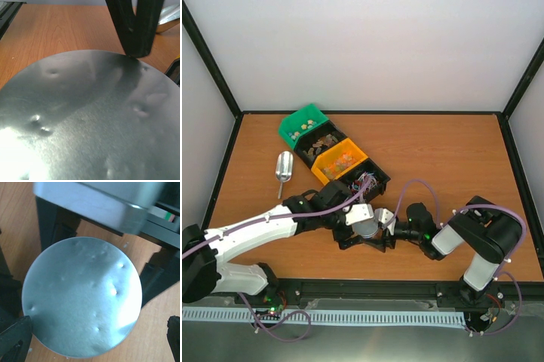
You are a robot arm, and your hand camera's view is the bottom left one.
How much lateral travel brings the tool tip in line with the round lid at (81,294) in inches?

Best guess: 0.5 inches left.

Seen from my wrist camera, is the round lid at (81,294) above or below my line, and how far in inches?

0.6 inches up in the tool frame.

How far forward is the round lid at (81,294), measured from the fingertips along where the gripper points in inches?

That'd be 0.5 inches.

